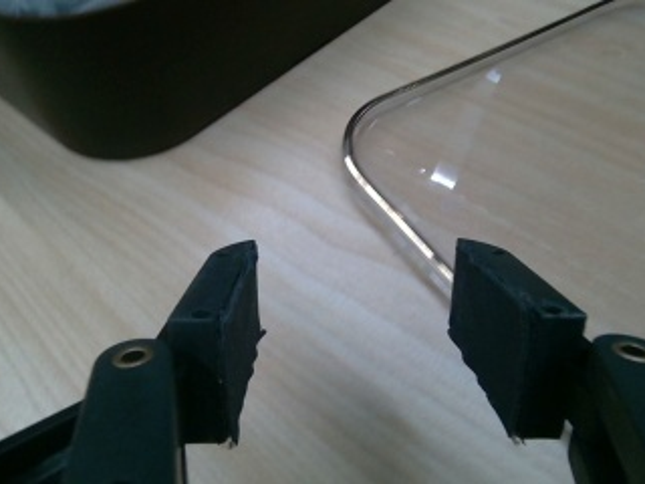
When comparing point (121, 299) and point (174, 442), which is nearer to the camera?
point (174, 442)

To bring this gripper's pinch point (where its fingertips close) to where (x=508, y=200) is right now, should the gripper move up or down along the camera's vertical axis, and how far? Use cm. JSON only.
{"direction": "up", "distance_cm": 2.3}

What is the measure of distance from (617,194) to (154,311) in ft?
0.602

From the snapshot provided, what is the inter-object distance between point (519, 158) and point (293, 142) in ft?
0.322

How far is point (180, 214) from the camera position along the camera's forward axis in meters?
0.172

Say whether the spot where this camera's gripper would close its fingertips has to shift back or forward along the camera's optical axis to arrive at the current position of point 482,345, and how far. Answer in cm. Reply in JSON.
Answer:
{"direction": "back", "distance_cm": 3.0}

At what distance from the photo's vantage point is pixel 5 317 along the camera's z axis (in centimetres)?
14.7

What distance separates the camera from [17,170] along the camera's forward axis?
7.35 inches

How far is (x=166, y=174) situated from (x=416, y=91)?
0.125 m

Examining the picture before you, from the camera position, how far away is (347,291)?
15.2cm

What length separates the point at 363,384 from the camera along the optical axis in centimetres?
13.4

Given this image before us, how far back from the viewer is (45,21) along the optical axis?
13.8cm

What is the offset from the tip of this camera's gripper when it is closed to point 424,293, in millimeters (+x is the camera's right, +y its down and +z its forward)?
(27, 11, 39)

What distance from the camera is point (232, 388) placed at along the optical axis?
0.072 metres

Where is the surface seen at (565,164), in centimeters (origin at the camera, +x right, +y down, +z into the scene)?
(10.3, -3.3, 18.6)

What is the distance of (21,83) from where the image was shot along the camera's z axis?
17.0 cm

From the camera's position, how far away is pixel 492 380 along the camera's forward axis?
3.09 inches

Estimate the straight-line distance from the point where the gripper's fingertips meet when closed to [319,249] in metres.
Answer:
0.051

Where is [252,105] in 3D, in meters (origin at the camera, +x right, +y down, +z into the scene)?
(-0.033, -0.065, 0.210)

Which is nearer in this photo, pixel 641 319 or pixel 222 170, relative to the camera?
pixel 641 319

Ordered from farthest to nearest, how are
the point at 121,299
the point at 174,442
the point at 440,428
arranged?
the point at 121,299 → the point at 440,428 → the point at 174,442

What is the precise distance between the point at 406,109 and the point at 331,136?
1.56 inches

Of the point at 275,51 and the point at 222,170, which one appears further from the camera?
the point at 275,51

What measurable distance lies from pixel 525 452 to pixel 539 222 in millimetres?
85

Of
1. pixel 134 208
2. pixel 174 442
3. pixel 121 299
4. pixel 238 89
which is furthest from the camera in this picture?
pixel 238 89

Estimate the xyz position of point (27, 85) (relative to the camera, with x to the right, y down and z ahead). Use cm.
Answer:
(-11.3, -6.0, 16.6)

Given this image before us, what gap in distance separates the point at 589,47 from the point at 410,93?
0.357 feet
